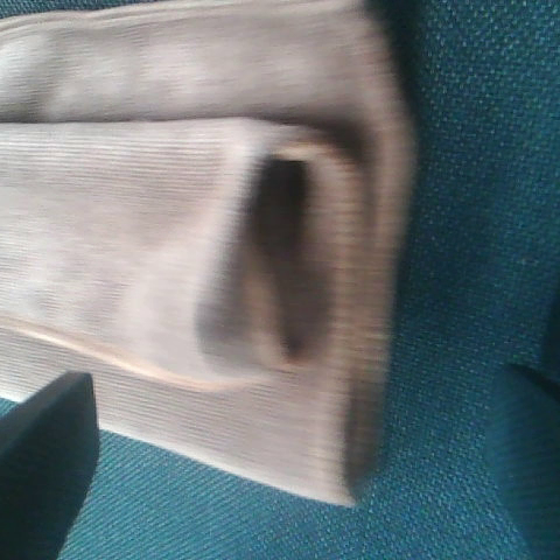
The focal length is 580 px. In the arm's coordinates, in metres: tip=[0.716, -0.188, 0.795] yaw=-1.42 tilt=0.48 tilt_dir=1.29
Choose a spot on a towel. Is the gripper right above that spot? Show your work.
Towel: at (149, 233)
Spot straight below the gripper: (343, 361)
Offset right in the image ≈ -0.053 m
Offset up in the image ≈ 0.031 m
Image right, in the arm's axes = (cos(yaw), sin(yaw)) = (cos(-1.42), sin(-1.42)) = (0.150, -0.989)
Image up, in the arm's axes = (-sin(yaw), cos(yaw)) = (0.989, 0.150)
Move = offset right × image right + offset up × image up = -0.053 × (0.150, -0.989) + 0.031 × (0.989, 0.150) = (0.023, 0.057) m
Goal = tip + move = (0.716, -0.188) + (0.023, 0.057) = (0.739, -0.131) m
Length of the move = √(0.023² + 0.057²) = 0.061 m
Lined up (within 0.02 m)? 0.061 ≥ 0.02, so no
